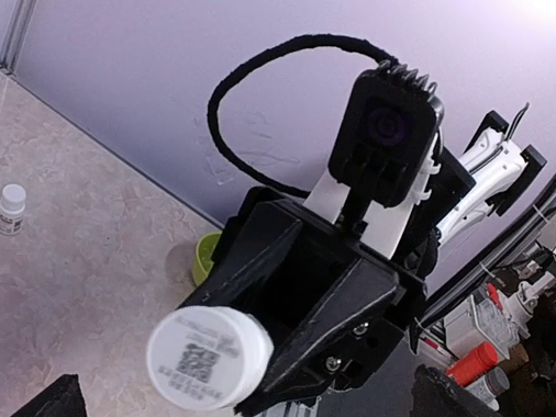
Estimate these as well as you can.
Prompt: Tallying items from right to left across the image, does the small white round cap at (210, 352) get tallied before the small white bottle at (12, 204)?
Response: yes

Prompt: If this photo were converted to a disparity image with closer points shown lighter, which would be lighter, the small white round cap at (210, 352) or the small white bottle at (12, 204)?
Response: the small white round cap

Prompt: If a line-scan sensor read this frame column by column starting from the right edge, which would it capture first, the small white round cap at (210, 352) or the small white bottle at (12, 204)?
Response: the small white round cap

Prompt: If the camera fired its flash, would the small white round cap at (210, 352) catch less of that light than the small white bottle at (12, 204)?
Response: no

